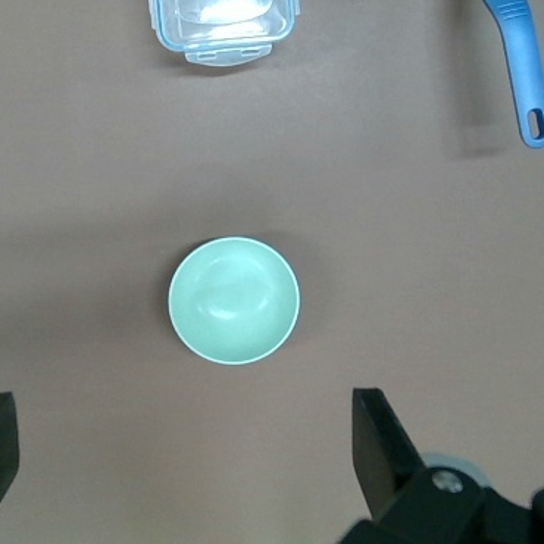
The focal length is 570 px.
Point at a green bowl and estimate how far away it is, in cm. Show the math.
Pixel: (234, 300)
Endpoints: (168, 300), (299, 300)
Size in the image = 299 - 168 = 131 px
Real size ~ 13.7 cm
Distance = focal length * real size / size in the image = 570 * 13.7 / 131 = 59.6 cm
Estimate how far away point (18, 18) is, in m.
0.597
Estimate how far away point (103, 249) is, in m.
0.626
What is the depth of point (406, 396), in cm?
64.9
